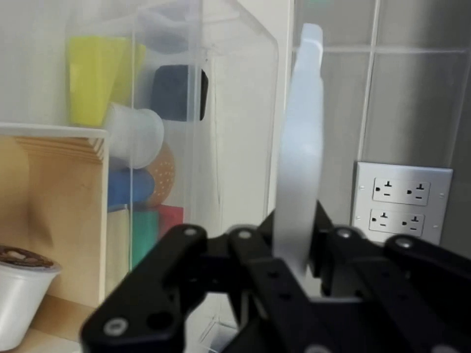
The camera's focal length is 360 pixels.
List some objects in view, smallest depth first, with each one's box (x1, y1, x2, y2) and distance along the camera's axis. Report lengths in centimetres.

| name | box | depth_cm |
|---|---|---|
| yellow plastic cup | [68, 36, 145, 126] | 24.4 |
| white plastic cup | [105, 103, 164, 169] | 27.2 |
| dark blue object | [107, 169, 155, 210] | 28.8 |
| orange round object | [146, 142, 175, 206] | 31.6 |
| green block | [131, 210, 159, 269] | 33.0 |
| dark blue object | [150, 65, 209, 122] | 34.5 |
| white electrical outlet | [351, 162, 452, 244] | 48.5 |

